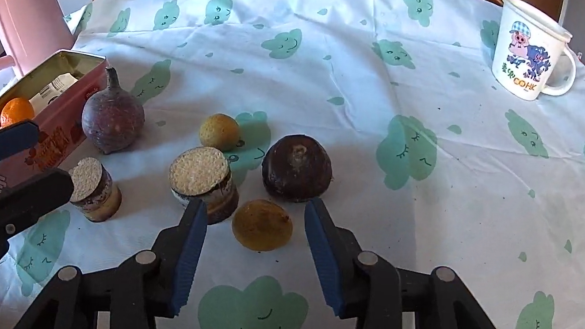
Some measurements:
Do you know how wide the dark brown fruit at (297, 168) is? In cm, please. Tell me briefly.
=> Something like 3.8 cm.
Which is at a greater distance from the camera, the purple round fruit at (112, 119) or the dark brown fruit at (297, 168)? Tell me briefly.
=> Farther: the purple round fruit
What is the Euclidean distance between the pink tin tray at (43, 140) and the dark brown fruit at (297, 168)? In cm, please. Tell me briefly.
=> Looks like 20.0 cm.
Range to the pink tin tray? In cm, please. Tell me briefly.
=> 17.5 cm or so.
